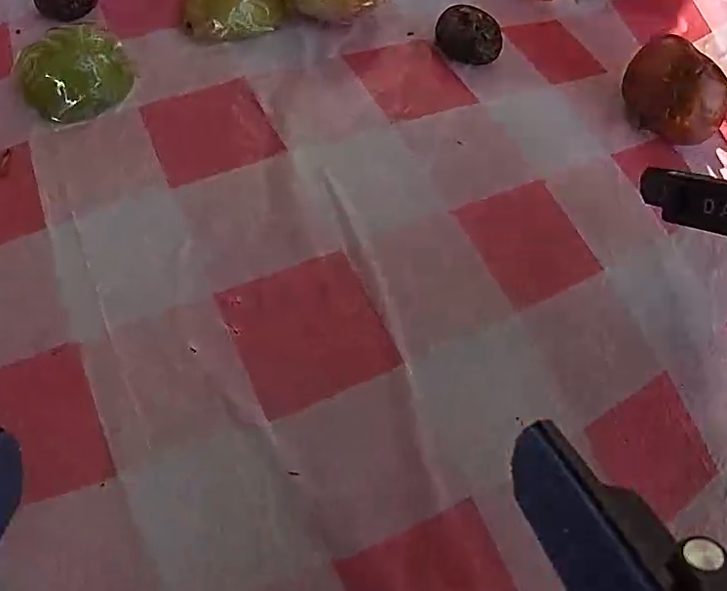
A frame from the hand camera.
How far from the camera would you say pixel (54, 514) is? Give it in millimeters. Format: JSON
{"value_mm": 178}
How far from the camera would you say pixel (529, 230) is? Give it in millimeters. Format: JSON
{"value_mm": 271}
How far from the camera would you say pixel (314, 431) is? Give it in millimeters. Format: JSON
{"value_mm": 210}
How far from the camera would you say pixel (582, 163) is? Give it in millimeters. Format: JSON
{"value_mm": 301}
